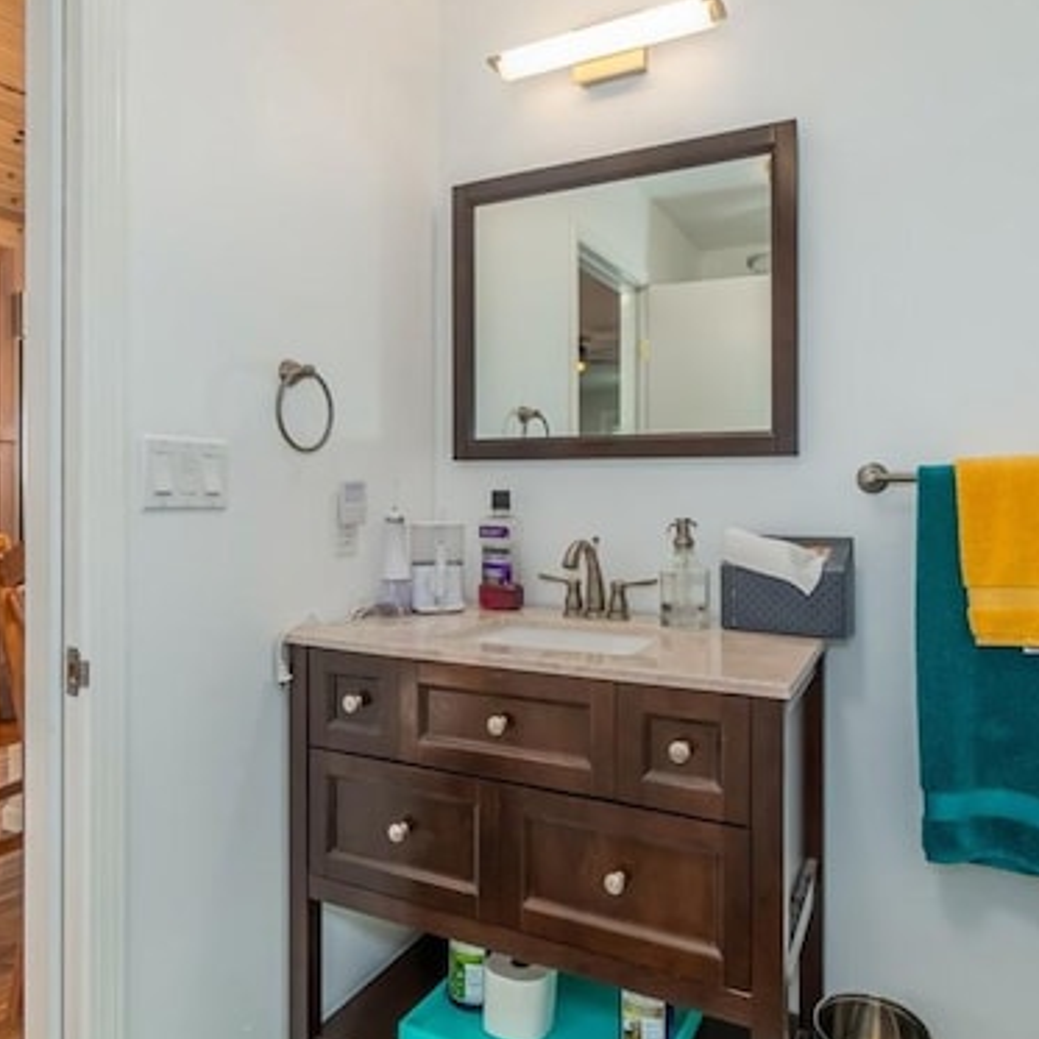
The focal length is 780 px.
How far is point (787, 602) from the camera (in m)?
1.470
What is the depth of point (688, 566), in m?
1.598
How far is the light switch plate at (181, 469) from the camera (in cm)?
126.2
